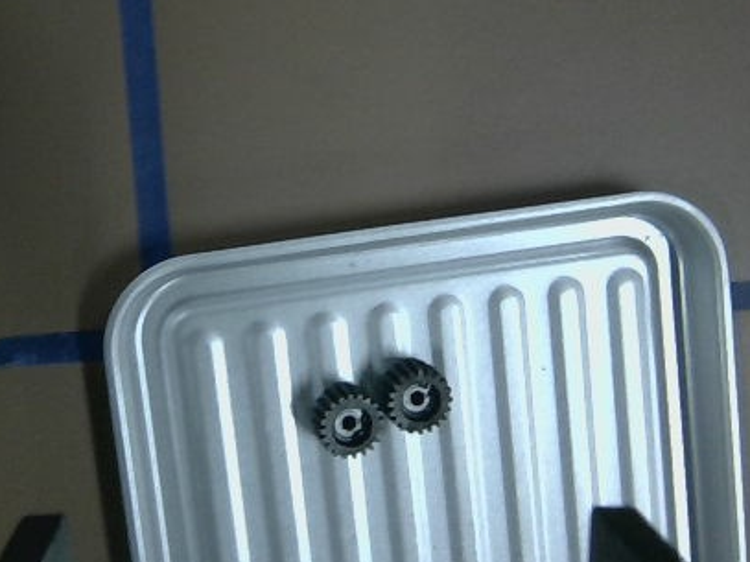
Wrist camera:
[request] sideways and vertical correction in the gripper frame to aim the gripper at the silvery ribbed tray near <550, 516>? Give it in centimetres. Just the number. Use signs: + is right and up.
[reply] [+8.6, -5.7]
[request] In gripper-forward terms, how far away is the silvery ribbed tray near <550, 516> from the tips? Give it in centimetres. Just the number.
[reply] 12.5
